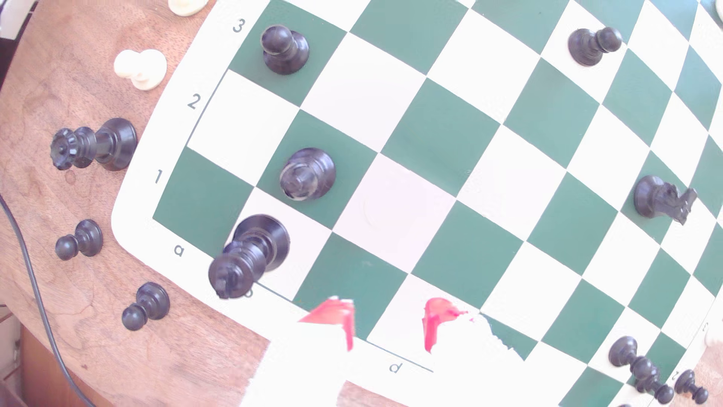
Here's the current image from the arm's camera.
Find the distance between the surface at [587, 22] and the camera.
17.3 cm

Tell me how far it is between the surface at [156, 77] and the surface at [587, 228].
19.9 cm

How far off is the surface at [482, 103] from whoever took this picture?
17.8 cm

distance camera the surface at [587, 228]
19.0 cm

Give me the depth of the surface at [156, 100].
17.3 cm

